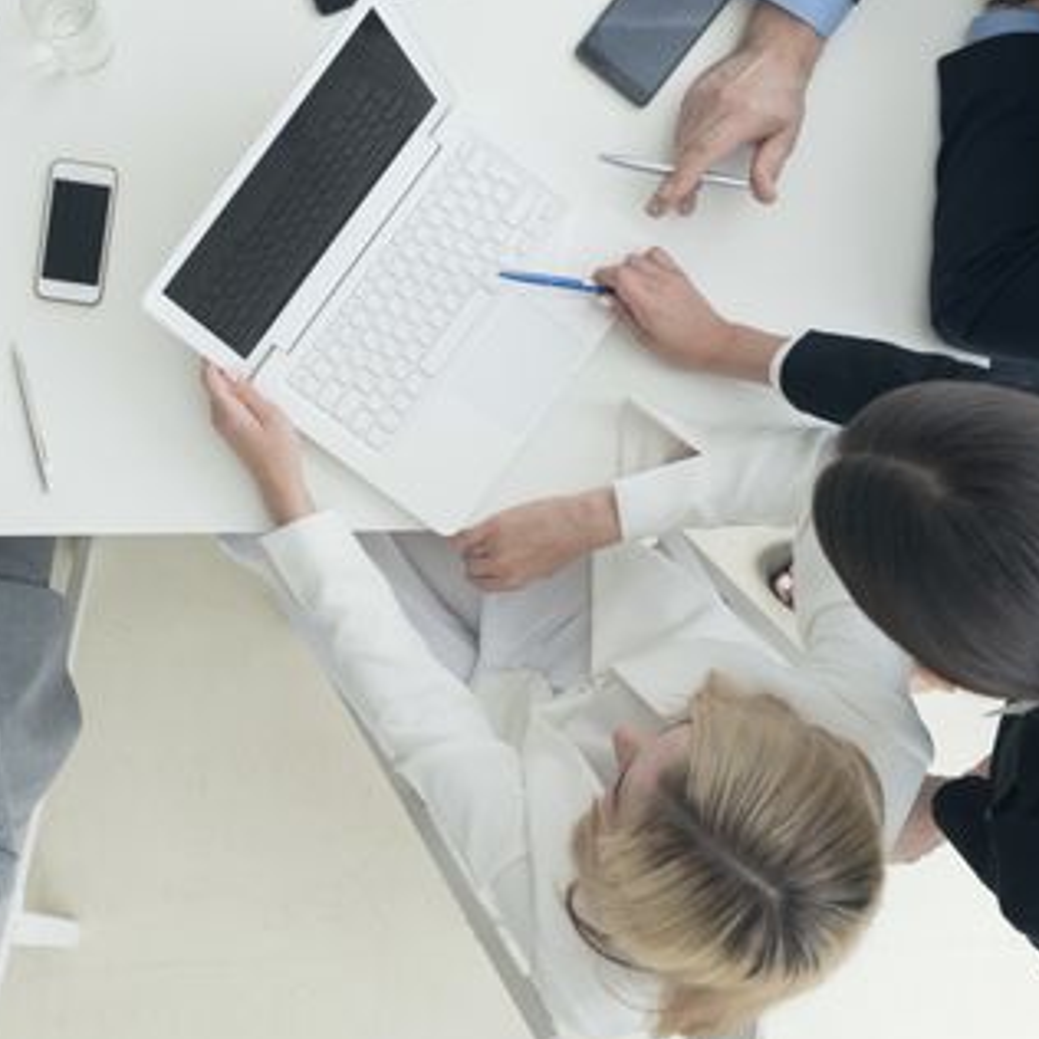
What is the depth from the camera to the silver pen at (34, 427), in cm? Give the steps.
Edge pixels: (14, 344), (48, 492)
Real size across the line of sight ≈ 11.9 cm
Apparent size = √((48 − 14)² + (492 − 344)²) = 152 px
Focal length ≈ 1430 px
Depth = focal length × real size ÷ apparent size = 1430 × 11.9 ÷ 152 = 112.0 cm
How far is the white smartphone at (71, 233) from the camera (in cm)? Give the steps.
Edge pixels: (85, 161), (67, 304)
Real size across the line of sight ≈ 11.5 cm
Apparent size = √((85 − 67)² + (304 − 161)²) = 144 px
Depth = focal length × real size ÷ apparent size = 1430 × 11.5 ÷ 144 = 114.2 cm
